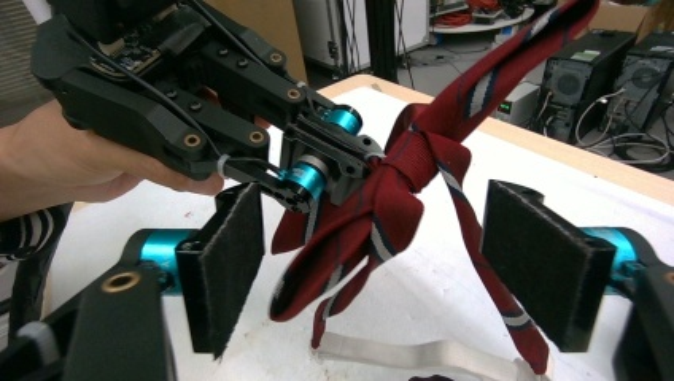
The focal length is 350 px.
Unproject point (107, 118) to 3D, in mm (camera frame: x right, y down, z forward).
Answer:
(-85, -26, 126)

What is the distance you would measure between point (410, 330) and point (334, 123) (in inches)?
7.19

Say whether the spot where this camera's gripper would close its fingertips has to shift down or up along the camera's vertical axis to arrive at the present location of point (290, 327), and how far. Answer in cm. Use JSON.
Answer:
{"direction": "down", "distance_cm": 10.3}

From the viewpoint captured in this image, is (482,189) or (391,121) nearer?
(482,189)

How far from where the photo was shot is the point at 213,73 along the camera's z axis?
5.92 inches

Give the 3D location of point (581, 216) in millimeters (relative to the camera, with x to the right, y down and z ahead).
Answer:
(225, 25, 317)

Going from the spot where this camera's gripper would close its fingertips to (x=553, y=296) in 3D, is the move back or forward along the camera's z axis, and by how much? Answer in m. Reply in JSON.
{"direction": "back", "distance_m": 0.039}

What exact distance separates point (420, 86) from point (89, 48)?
2144mm

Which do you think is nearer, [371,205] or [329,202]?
[371,205]

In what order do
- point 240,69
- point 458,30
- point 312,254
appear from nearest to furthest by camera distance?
point 312,254, point 240,69, point 458,30

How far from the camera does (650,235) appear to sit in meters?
0.290

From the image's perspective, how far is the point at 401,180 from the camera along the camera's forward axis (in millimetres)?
112

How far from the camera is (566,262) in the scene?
0.227 feet

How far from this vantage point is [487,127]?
49.1 cm

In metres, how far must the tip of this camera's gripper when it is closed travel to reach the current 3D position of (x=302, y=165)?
0.033

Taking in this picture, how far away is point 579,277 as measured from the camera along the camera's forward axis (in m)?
0.066

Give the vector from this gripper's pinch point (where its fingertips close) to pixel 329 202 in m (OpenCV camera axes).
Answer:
(-0.012, -0.001, 0.033)

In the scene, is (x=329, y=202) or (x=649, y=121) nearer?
(x=329, y=202)

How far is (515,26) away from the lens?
2452mm

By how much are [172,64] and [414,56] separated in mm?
2605

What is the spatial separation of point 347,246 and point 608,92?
1732 mm

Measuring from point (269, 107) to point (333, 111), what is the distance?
0.028m

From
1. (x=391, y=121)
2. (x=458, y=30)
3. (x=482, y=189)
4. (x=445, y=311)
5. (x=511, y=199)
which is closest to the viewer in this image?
(x=511, y=199)

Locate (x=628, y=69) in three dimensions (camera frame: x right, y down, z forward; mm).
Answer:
(1108, -459, 1304)

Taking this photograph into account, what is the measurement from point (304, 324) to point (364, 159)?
0.188 meters

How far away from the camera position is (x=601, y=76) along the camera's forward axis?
4.244ft

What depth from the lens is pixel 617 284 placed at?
0.068 m
